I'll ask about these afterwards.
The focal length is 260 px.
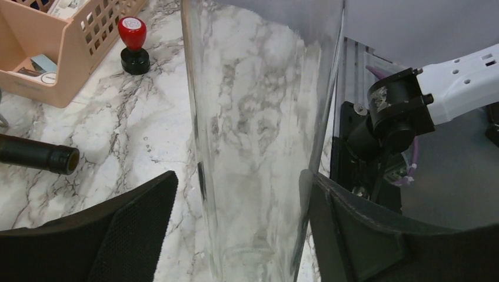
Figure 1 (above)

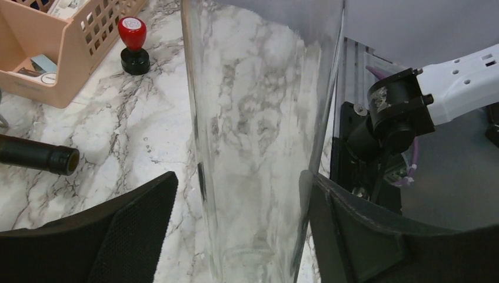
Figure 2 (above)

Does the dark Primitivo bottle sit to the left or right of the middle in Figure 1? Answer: left
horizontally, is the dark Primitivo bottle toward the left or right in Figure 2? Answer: left
